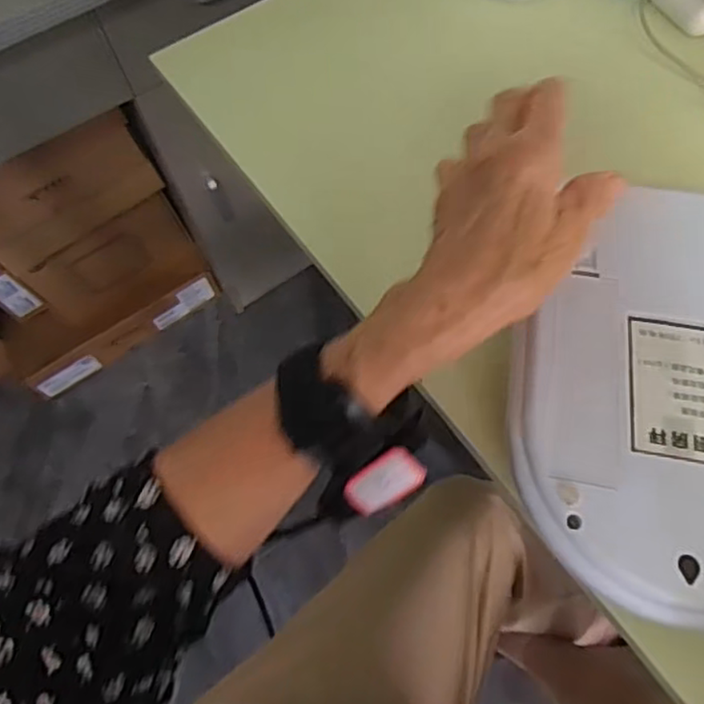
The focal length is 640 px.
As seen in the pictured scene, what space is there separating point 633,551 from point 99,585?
0.749ft

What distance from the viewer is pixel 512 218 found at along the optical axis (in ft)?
0.917

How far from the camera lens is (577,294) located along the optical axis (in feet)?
1.125

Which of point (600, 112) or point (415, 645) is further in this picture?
point (415, 645)

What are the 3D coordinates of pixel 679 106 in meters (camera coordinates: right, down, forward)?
(0.241, -0.181, 0.439)

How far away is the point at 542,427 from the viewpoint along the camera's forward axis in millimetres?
317

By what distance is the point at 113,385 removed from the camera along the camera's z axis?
1.273m

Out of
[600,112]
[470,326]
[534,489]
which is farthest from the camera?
[600,112]

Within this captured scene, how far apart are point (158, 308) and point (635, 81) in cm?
96.5

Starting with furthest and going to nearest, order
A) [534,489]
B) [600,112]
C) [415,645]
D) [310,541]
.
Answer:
[310,541]
[415,645]
[600,112]
[534,489]

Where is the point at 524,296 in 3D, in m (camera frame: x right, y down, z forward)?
(0.076, -0.026, 0.278)

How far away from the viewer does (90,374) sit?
1251 mm

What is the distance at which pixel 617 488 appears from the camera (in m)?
0.306

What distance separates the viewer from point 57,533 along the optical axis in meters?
0.305

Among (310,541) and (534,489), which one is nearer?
(534,489)

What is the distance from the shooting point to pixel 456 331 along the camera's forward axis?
0.915 ft

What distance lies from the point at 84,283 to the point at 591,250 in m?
0.959

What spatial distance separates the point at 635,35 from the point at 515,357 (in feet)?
1.033

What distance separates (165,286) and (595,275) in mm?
1020

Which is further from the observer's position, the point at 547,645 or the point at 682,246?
the point at 547,645

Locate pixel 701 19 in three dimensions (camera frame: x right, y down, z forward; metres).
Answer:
(0.267, -0.253, 0.444)

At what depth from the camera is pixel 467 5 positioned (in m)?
0.505

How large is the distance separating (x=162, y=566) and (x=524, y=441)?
0.172 meters
